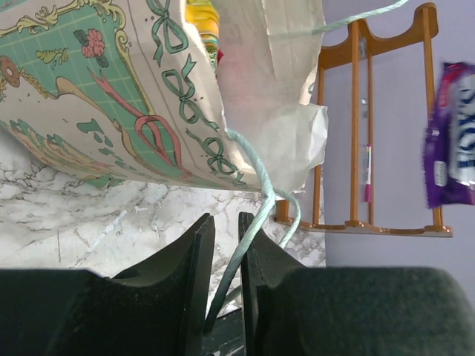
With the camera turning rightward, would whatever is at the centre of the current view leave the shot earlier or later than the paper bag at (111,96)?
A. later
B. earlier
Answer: A.
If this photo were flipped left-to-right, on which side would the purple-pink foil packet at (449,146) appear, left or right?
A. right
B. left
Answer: B.
